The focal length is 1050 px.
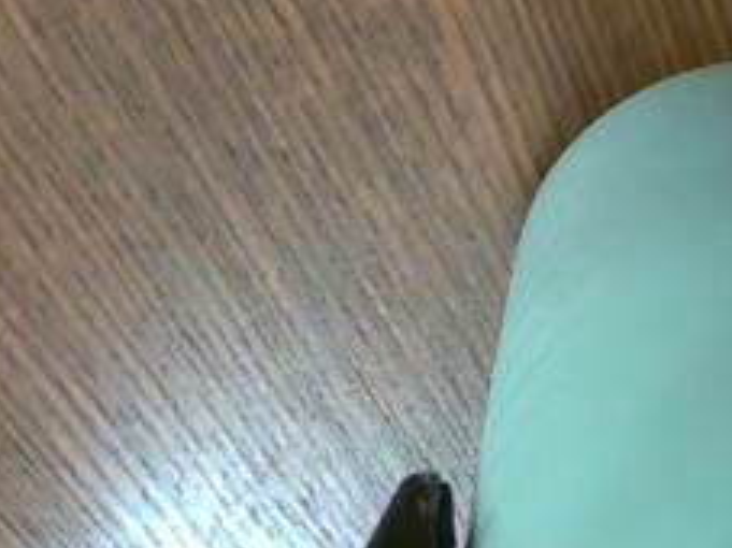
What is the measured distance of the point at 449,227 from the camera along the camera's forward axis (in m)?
0.136

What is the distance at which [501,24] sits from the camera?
0.123 meters

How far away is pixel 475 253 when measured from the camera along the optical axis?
0.452 ft

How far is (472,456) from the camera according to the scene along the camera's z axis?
154 millimetres

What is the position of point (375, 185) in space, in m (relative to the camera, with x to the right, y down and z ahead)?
(0.001, -0.011, 0.134)

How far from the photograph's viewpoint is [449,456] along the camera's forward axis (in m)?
0.154

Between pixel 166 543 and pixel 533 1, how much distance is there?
0.097 metres

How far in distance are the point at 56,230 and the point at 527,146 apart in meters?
0.061

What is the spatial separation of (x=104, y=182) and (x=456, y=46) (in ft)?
0.156

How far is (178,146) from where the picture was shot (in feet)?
0.436

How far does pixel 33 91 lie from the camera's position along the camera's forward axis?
13.0 cm

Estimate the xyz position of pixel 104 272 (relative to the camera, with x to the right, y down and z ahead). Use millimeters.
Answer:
(-34, -1, 142)

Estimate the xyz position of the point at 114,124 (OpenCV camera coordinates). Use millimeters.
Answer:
(-31, -19, 132)

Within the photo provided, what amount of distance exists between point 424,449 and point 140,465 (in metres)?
0.040

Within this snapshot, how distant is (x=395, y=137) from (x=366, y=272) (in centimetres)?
2.0

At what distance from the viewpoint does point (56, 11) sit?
0.125m

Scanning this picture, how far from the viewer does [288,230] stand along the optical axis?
0.452ft
